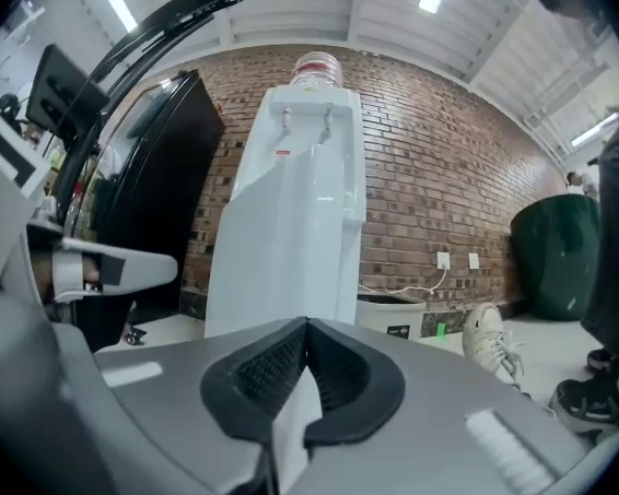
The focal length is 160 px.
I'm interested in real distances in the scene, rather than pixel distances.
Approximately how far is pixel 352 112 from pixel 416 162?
664 millimetres

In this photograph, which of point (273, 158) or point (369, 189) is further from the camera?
point (369, 189)

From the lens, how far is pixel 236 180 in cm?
33.5

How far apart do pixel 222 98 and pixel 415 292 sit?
169.9 centimetres

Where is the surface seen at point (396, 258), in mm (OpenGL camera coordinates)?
(401, -53, -713)

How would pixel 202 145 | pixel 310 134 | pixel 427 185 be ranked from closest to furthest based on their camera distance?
pixel 310 134 < pixel 202 145 < pixel 427 185

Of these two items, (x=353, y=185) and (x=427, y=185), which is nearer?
(x=353, y=185)

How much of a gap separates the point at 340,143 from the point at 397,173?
22.45 inches

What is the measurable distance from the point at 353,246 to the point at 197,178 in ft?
2.546

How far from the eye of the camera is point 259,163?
14.30 inches

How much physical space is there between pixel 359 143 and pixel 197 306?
0.871 meters

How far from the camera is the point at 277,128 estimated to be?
1.276 feet

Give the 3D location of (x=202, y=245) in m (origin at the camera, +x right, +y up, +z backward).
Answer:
(-0.506, 0.007, -0.701)

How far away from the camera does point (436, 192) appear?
76.5 cm

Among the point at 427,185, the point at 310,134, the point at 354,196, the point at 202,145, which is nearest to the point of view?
the point at 354,196

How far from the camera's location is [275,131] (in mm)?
387

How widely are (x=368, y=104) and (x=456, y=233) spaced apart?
3.207 feet

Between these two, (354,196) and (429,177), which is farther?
(429,177)

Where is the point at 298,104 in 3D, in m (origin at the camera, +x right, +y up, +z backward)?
(-0.031, 0.400, -0.369)

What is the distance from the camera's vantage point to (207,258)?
69.3cm

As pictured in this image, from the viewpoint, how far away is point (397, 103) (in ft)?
2.822

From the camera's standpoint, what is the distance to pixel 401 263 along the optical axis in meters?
0.709

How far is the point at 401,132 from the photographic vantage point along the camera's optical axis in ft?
2.684
